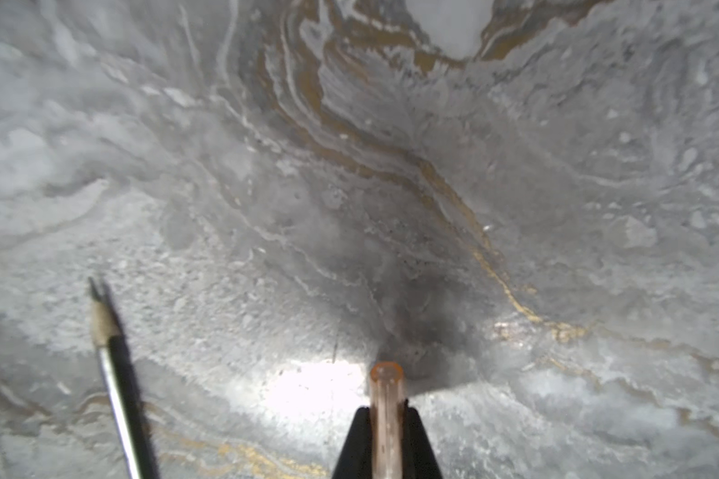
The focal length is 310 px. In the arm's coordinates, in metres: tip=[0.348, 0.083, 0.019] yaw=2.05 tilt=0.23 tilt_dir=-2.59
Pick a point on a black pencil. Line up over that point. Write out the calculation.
Black pencil: pixel (123, 411)
Going straight down, the gripper lands at: (396, 427)
Gap right in the picture ≈ -0.097 m
Gap up in the picture ≈ -0.007 m (measured parallel to the ground, though from here the point appears above the landing spot)
Picture right, in the arm's axes = (cos(yaw), sin(yaw)) = (cos(2.05), sin(2.05)) = (-0.461, 0.887)
Picture up, in the arm's axes = (-sin(yaw), cos(yaw)) = (-0.887, -0.461)
Move = gap right * picture right + gap up * picture up = -0.097 * (-0.461, 0.887) + (-0.007) * (-0.887, -0.461) = (0.051, -0.083) m
Goal = tip + move = (0.348, 0.083) + (0.051, -0.083) = (0.399, 0.000) m
Distance to move = sqrt(0.051^2 + (-0.083)^2) = 0.097 m
Lined up to begin with (within 0.02 m)? 0.097 >= 0.02, so no
